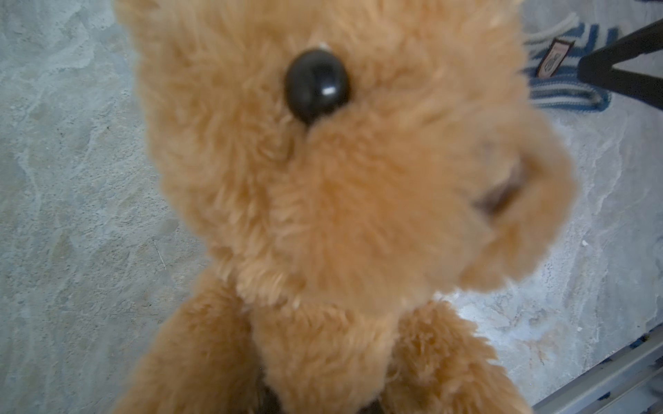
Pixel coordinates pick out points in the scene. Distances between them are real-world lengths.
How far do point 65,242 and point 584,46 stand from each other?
527 millimetres

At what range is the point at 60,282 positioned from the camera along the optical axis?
176 millimetres

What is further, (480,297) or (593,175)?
(593,175)

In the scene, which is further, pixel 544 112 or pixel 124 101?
pixel 544 112

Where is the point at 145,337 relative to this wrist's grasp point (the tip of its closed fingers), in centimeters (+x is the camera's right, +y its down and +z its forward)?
(-13.4, 3.3, 8.4)

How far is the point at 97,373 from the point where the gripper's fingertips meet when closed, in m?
0.19

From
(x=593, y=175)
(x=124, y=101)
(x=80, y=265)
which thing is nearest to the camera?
(x=80, y=265)

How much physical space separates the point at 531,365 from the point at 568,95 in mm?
280

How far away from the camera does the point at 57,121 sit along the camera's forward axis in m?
0.19

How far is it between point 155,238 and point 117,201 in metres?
0.04

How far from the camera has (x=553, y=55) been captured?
0.25 metres

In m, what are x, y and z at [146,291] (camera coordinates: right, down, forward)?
(-0.137, 0.052, 0.183)

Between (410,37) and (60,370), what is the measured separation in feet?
0.91

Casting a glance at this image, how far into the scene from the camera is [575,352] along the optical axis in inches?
9.00

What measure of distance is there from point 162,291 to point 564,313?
0.38 m

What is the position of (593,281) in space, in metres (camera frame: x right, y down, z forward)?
(0.288, 0.059, 0.243)

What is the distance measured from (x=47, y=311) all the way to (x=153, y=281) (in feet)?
0.25

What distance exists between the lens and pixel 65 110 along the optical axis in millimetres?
193

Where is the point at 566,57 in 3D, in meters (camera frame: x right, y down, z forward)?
(0.273, -0.169, 0.257)

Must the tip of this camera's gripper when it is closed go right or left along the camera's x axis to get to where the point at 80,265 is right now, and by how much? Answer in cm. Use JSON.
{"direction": "left", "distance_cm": 18.5}

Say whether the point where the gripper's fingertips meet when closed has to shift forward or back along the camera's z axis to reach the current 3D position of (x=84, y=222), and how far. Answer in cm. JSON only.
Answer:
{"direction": "forward", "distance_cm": 8.9}

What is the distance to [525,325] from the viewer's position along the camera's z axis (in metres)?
0.23

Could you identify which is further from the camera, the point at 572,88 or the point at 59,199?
the point at 572,88

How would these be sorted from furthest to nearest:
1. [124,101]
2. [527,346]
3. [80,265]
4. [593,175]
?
[593,175] > [527,346] > [124,101] > [80,265]

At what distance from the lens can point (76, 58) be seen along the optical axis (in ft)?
0.66

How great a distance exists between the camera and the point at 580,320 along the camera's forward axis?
0.23 m

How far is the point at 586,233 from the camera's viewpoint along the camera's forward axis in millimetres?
250
